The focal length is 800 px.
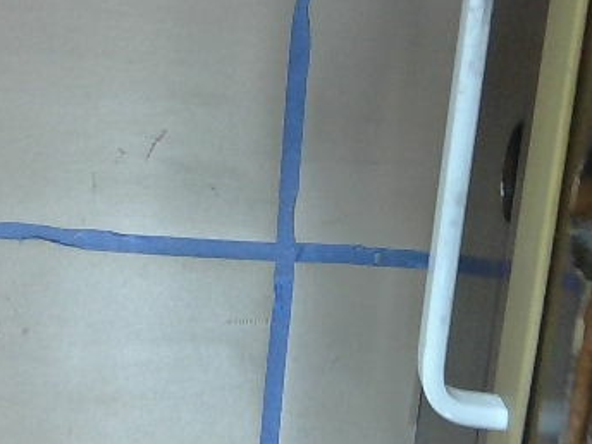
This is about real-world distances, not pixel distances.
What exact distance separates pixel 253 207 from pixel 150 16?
0.343 ft

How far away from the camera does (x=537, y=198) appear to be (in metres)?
0.237

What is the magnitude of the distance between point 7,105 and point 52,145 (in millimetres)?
28

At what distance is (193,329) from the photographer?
1.343 feet

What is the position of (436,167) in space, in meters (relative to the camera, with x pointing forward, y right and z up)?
(0.399, 0.070, 0.027)

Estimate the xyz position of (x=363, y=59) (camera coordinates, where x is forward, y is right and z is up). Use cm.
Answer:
(38.7, 3.3, 7.9)

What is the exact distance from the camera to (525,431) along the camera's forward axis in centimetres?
24.6

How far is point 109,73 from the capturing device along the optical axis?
1.251 feet

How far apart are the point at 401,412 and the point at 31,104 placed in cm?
24.5

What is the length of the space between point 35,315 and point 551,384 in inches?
10.61

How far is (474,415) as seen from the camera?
257 mm

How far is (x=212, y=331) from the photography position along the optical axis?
1.345 feet

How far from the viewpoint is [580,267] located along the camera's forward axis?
21.0cm

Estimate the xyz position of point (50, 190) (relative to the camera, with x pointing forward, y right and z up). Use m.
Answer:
(0.391, -0.120, 0.016)

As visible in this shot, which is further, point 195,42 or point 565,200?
point 195,42

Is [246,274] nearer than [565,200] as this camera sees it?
No

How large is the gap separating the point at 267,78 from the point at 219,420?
18.0cm

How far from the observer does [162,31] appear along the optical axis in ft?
1.244

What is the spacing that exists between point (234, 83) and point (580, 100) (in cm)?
20.2

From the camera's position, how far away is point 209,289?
40.6 cm
